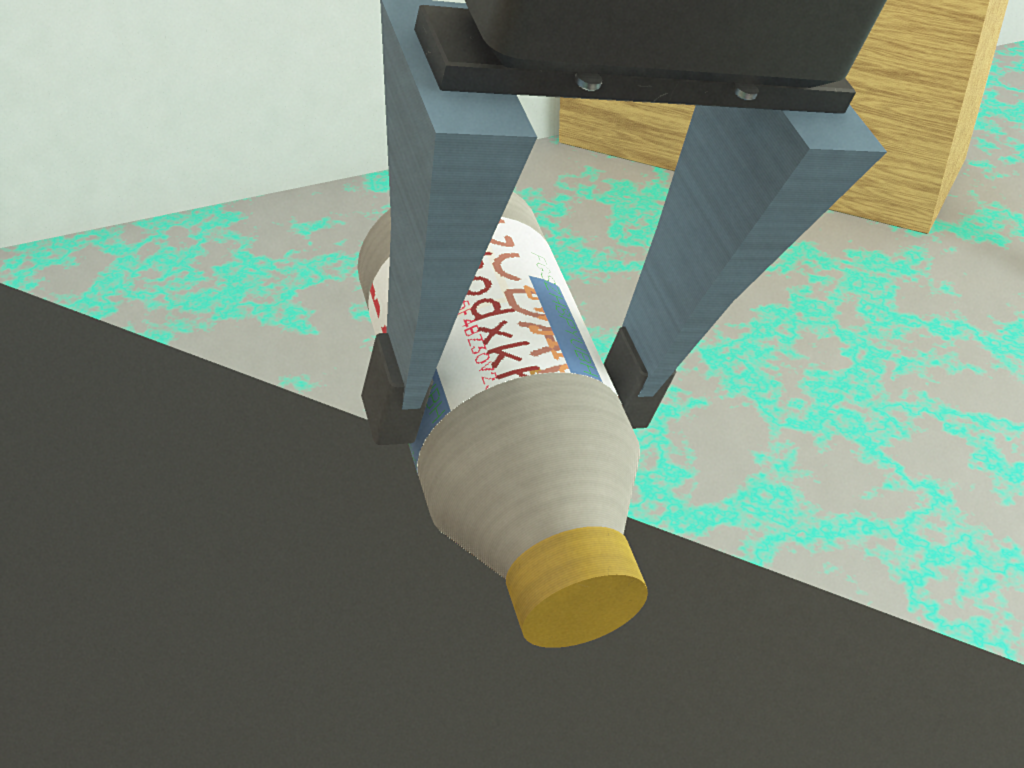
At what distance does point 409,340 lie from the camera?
0.254m

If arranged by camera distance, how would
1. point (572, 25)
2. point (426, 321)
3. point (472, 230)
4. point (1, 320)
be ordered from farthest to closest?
point (1, 320) > point (426, 321) > point (472, 230) > point (572, 25)

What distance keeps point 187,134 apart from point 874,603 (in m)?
1.350

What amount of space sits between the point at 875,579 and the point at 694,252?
48.07 inches

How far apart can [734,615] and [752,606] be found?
11mm

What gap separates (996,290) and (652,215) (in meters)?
0.582

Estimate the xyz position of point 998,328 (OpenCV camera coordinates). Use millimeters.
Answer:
(751, -86, 1787)

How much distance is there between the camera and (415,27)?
0.711ft

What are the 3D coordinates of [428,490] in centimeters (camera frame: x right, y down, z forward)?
(-2.0, 2.5, 27.7)

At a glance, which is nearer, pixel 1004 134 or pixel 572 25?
pixel 572 25

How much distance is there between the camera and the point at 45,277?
190.0 centimetres

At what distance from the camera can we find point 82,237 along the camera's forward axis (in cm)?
199.6

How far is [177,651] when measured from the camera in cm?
53.1

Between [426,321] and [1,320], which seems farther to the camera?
[1,320]

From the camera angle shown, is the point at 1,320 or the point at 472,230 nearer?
the point at 472,230

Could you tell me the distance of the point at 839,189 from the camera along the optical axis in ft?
0.791

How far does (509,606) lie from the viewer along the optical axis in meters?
0.551

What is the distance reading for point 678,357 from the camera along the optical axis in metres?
0.284

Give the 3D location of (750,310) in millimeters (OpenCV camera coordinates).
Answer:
(376, -116, 1825)

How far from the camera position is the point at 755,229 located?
24.6 centimetres

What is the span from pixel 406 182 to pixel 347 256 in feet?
5.725

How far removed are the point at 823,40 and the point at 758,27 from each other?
15 mm

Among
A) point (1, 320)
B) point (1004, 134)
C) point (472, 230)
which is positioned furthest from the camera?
point (1004, 134)
